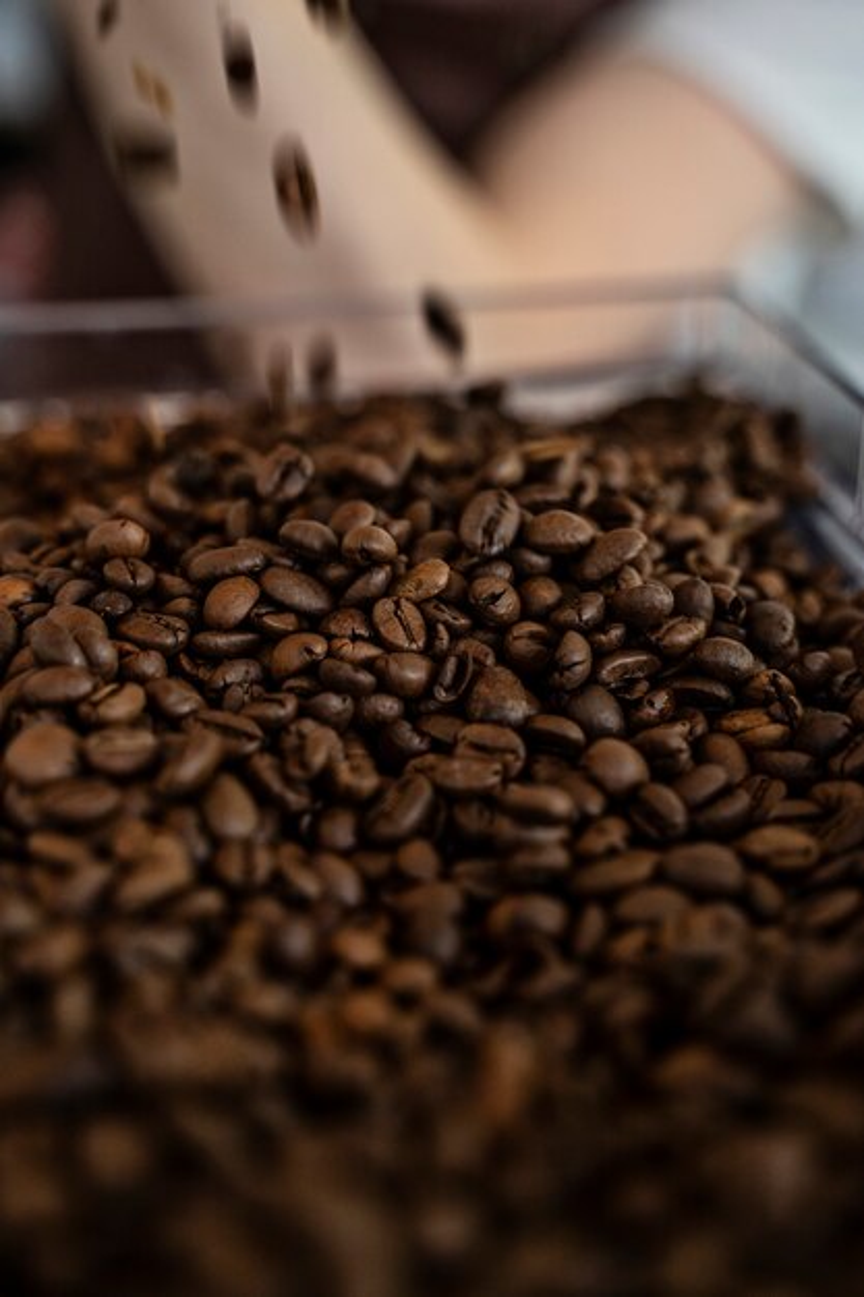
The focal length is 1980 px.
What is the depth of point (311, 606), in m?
0.308
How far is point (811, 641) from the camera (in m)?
0.328
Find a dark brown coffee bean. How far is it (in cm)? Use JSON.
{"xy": [703, 869], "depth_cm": 27.0}
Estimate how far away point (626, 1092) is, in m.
0.238
